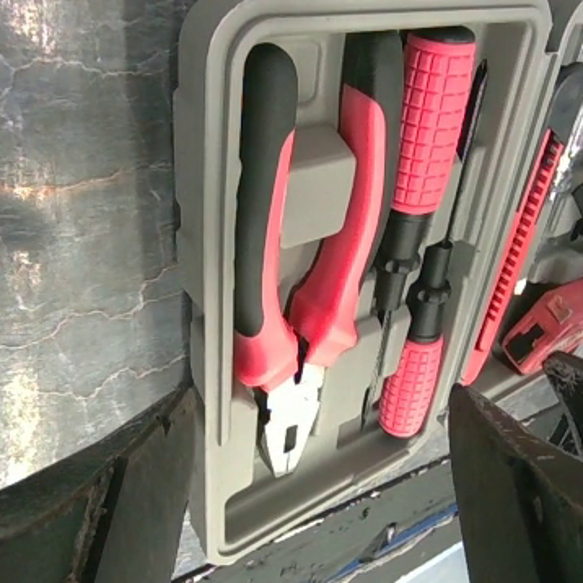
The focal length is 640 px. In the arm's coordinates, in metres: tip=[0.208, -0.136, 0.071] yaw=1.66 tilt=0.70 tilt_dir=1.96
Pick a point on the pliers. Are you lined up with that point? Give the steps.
Pliers: at (280, 355)
Spot straight below the gripper: (228, 318)
Gap right in the picture: about 0.015 m
Gap up in the picture: about -0.021 m
Picture right, in the arm's axes = (cos(yaw), sin(yaw)) = (cos(1.66), sin(1.66)) = (-0.089, 0.996)
Picture up, in the arm's axes = (-sin(yaw), cos(yaw)) = (-0.996, -0.089)
Move = gap right * picture right + gap up * picture up = 0.015 * (-0.089, 0.996) + (-0.021) * (-0.996, -0.089) = (0.020, 0.017) m
Goal = tip + move = (0.208, -0.136) + (0.020, 0.017) = (0.228, -0.119) m
Distance to move = sqrt(0.020^2 + 0.017^2) = 0.026 m
Lined up (within 0.02 m)? 0.026 >= 0.02, so no
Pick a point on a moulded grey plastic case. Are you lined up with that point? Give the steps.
Moulded grey plastic case: at (241, 507)
Spot straight below the gripper: (228, 318)
Gap right in the picture: about 0.004 m
Gap up in the picture: about -0.107 m
Picture right, in the arm's axes = (cos(yaw), sin(yaw)) = (cos(1.66), sin(1.66)) = (-0.089, 0.996)
Picture up, in the arm's axes = (-sin(yaw), cos(yaw)) = (-0.996, -0.089)
Move = gap right * picture right + gap up * picture up = 0.004 * (-0.089, 0.996) + (-0.107) * (-0.996, -0.089) = (0.106, 0.014) m
Goal = tip + move = (0.208, -0.136) + (0.106, 0.014) = (0.314, -0.122) m
Distance to move = sqrt(0.106^2 + 0.014^2) = 0.107 m
Lined up (within 0.02 m)? 0.107 >= 0.02, so no
